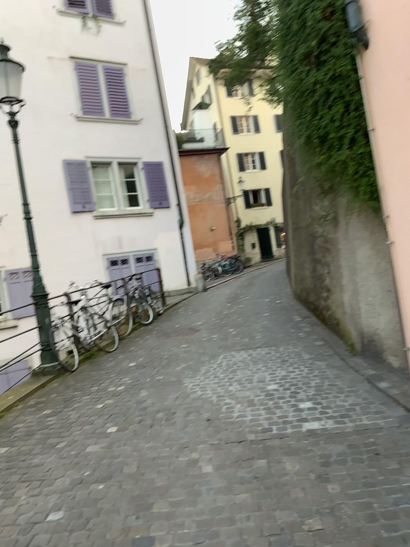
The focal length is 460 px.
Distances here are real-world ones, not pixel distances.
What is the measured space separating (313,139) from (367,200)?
2.81ft

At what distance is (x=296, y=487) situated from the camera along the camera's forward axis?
8.69 feet

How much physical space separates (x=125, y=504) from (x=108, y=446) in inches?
33.8

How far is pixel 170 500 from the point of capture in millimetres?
2688

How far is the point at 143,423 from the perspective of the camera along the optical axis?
3.89 m

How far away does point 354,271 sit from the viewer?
15.6ft

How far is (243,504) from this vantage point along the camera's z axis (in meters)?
2.56

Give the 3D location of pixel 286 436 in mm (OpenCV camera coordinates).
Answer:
(580, 1183, 3305)

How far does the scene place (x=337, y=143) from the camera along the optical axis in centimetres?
440

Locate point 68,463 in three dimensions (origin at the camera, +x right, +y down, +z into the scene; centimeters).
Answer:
(-99, 139, 331)

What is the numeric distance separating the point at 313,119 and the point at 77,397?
3715mm

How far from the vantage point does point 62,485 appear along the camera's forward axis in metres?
3.02

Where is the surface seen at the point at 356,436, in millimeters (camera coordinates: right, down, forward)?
(1043, 1133, 3168)

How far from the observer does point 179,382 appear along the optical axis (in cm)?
485

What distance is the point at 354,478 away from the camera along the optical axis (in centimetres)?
266

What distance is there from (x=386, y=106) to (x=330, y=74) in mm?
695

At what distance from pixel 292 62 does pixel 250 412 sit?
10.7 ft

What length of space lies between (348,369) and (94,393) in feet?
8.69
